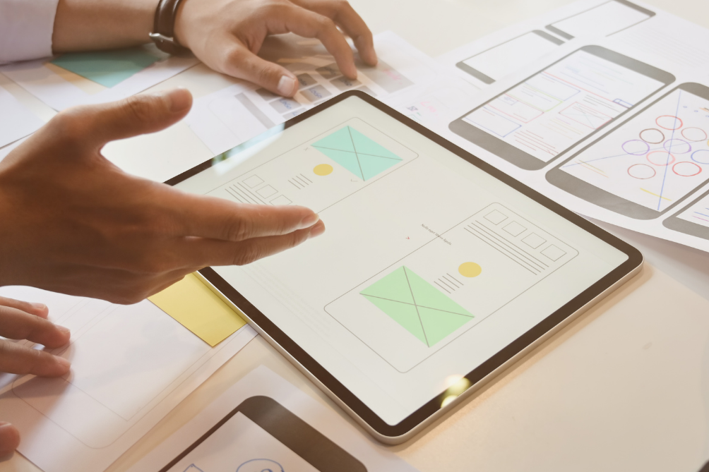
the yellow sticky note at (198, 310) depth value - 50 centimetres.
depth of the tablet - 51 centimetres.
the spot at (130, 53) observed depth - 73 centimetres.
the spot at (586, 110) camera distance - 65 centimetres.
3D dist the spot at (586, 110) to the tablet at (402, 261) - 24 centimetres.
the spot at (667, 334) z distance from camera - 48 centimetres.
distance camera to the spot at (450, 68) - 70 centimetres.
